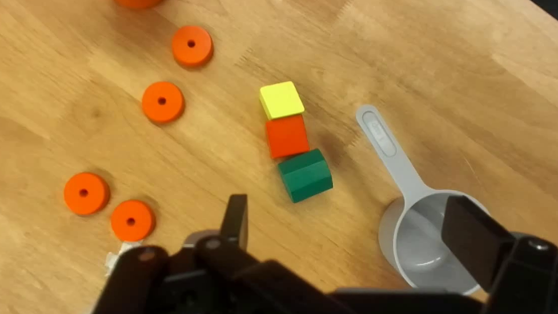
depth at the yellow block at [282, 101] (centimeters):
31.1
direct distance the yellow block at [282, 101]–the gray pot at [423, 248] (centimeters):
19.0
depth to point [67, 244] (centimeters):
32.7
deeper of point [315, 270] and point [481, 237]:
point [315, 270]
nearer the camera, point [489, 303] or point [60, 211]:
point [489, 303]
depth to the gray pot at [423, 248] (centimeters):
34.4
point [481, 237] → point [489, 303] length (centimeters):
5.8
